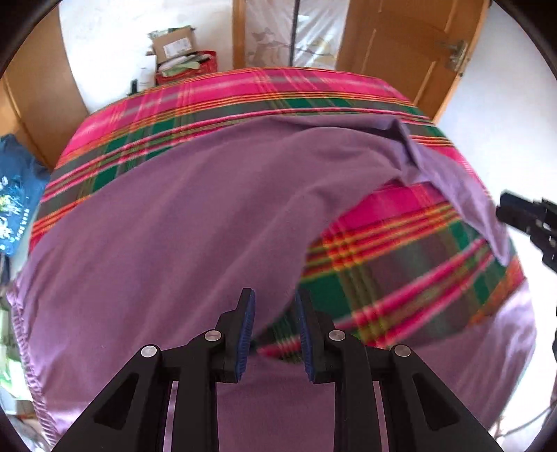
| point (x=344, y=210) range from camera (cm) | 18.2 |
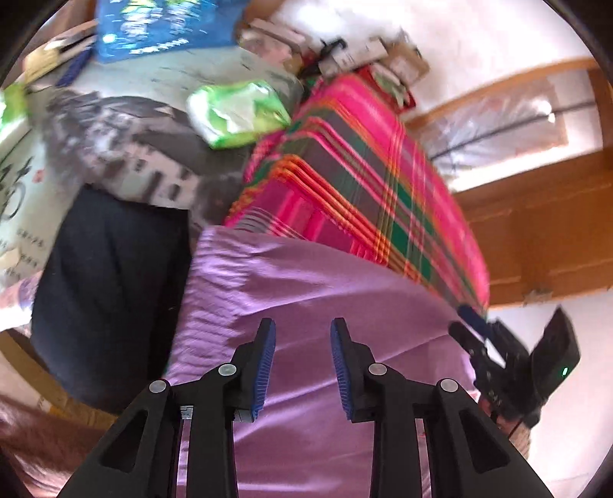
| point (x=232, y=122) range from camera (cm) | 24.7 |
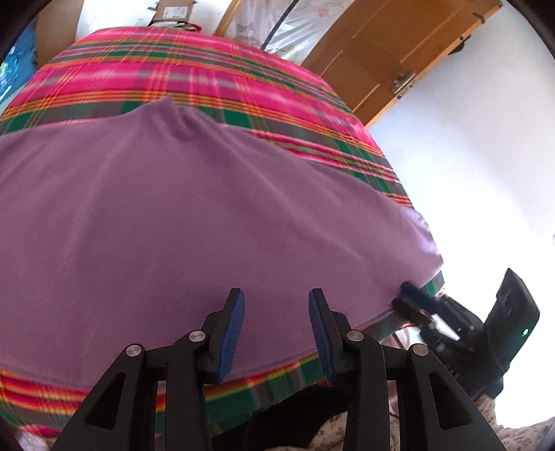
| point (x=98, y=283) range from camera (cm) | 8.9 |
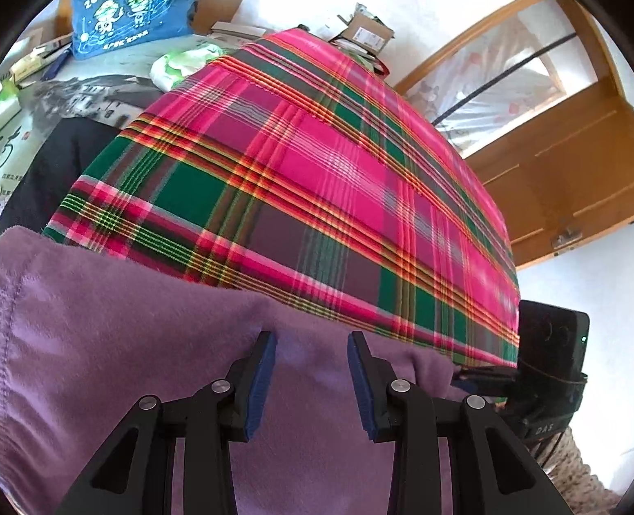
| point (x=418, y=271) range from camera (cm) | 23.6 |
